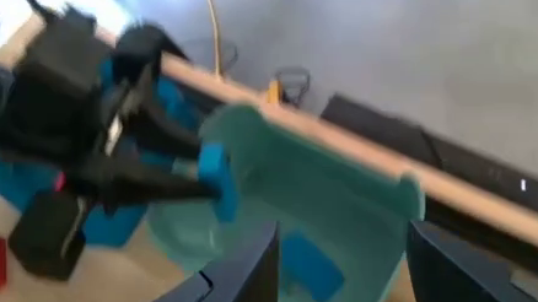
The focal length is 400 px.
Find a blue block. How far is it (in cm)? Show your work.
Position in the image: (311, 269)
Endpoints: (295, 282), (322, 252)
Apparent size = sqrt((322 - 295)**2 + (282 - 252)**2) = 40 px
Actual size ~ 3.5 cm
Distance from the camera = focal length * actual size / apparent size = 400 * 3.5 / 40 = 35.0 cm
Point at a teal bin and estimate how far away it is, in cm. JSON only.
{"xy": [306, 189], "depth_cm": 39.1}
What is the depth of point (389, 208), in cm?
34.8
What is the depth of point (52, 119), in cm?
23.4
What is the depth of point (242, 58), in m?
1.74
